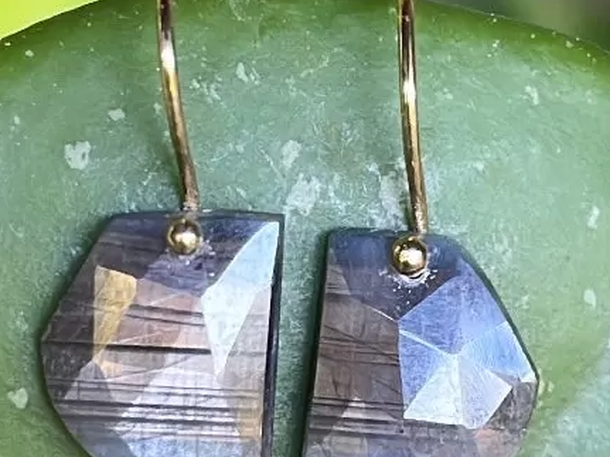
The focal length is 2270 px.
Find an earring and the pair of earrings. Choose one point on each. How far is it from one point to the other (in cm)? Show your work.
Earring: pixel (177, 345), depth ≈ 11.1 cm
Pair of earrings: pixel (217, 358), depth ≈ 11.1 cm
Gap in the image plane ≈ 0.2 cm
Depth gap = 11.1 − 11.1 = 0.0 cm
Distance = √(gap in the image plane² + depth gap²) = √(0.2² + 0.0²) = 0.2 cm
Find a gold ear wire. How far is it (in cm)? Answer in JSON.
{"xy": [416, 176], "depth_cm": 11.0}
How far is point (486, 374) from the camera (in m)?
0.111
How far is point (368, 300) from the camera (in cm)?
11.1
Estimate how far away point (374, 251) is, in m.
0.111
